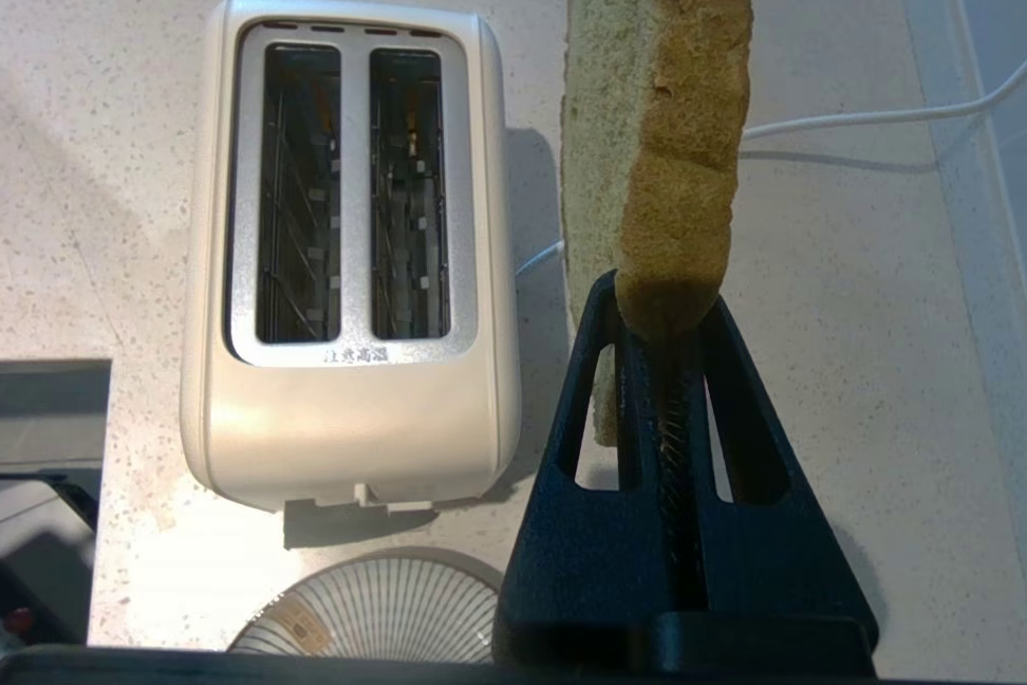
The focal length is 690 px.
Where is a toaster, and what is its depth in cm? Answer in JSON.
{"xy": [351, 394], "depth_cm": 25.6}
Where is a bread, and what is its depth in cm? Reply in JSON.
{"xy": [651, 207], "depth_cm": 8.4}
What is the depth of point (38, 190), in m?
0.399
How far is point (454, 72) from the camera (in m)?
0.299
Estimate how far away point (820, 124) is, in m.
0.508
